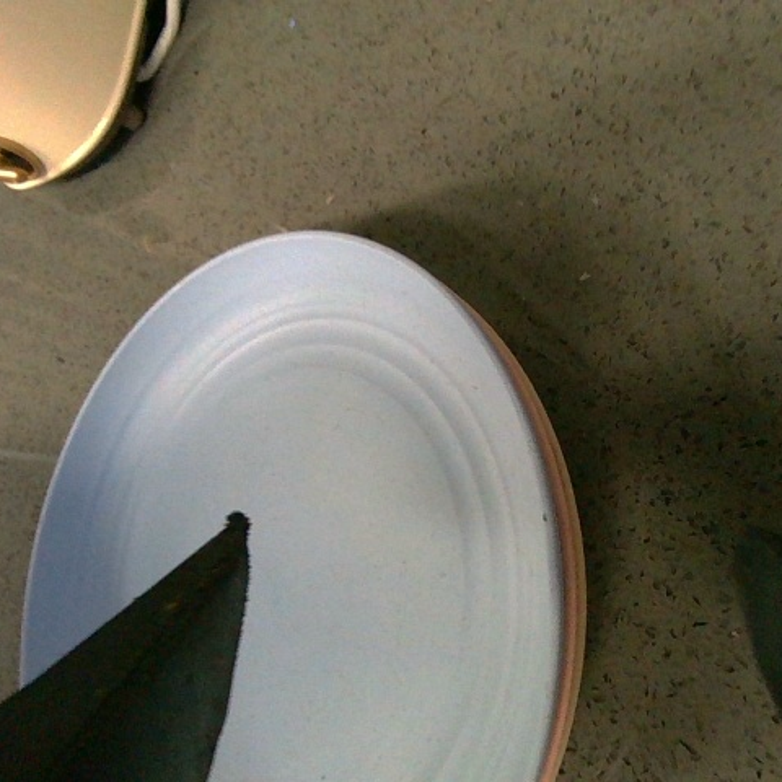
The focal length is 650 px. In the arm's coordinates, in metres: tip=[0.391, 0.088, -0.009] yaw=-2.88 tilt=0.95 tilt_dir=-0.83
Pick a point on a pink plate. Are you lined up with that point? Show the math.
Pink plate: at (561, 538)
Going straight down, the gripper lands at: (639, 563)
Error right in the image ≈ -0.008 m
Error up in the image ≈ 0.005 m
Image right, in the arm's axes = (cos(yaw), sin(yaw)) = (cos(-2.88), sin(-2.88)) = (-0.966, -0.259)
Image up, in the arm's axes = (-sin(yaw), cos(yaw)) = (0.259, -0.966)
Move = error right * image right + error up * image up = -0.008 * (-0.966, -0.259) + 0.005 * (0.259, -0.966) = (0.009, -0.003) m
New position = tip + move = (0.391, 0.088) + (0.009, -0.003) = (0.400, 0.085) m
Length of the move = sqrt(0.009^2 + (-0.003)^2) = 0.009 m
Lined up (within 0.02 m)? 0.009 < 0.02, so yes
